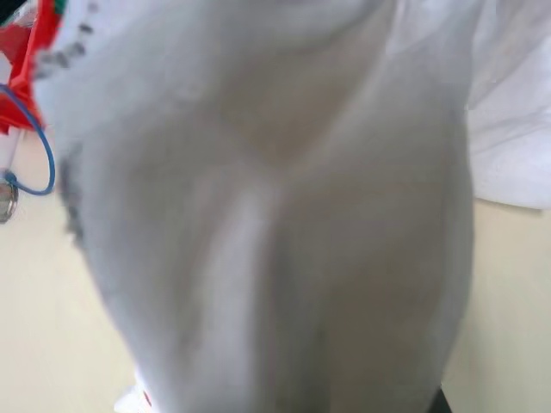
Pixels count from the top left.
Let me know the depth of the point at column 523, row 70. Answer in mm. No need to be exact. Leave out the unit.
174
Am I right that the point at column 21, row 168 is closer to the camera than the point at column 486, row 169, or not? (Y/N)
N
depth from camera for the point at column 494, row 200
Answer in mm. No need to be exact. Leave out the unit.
178
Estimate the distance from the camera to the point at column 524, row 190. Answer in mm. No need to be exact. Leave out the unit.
168
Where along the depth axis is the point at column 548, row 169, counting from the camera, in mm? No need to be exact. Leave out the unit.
161
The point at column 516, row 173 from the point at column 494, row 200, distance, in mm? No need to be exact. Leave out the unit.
17
